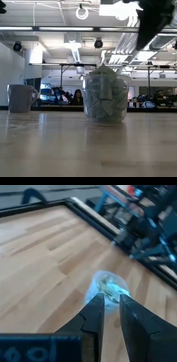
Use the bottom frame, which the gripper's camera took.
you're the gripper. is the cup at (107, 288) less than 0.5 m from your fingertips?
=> yep
